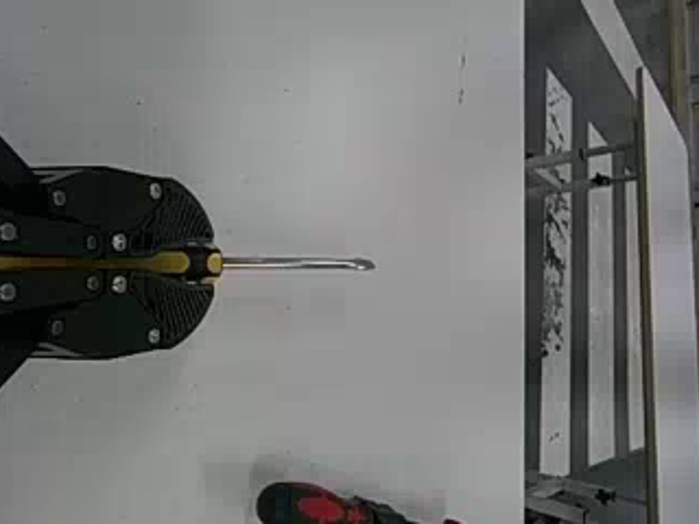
Has the spot at pixel (680, 36) got more than 10 metres of space between it and the camera? Answer yes or no. no
Depth to the spot at pixel (676, 103), please. A rough figure will do. 5.6 metres
When you look at this photo, can you tell me which of the two, the spot at pixel (162, 151) or the spot at pixel (625, 101), is positioned farther away from the camera that took it? the spot at pixel (625, 101)
Which is farther away in this picture, the spot at pixel (287, 446) or the spot at pixel (483, 40)? the spot at pixel (483, 40)
How far away from the viewer does the spot at pixel (695, 485) sit? A rough figure will do. 1.2 metres
What's the distance between the spot at pixel (625, 101) and the spot at pixel (287, 446)? A rough figure will do. 4.7 metres
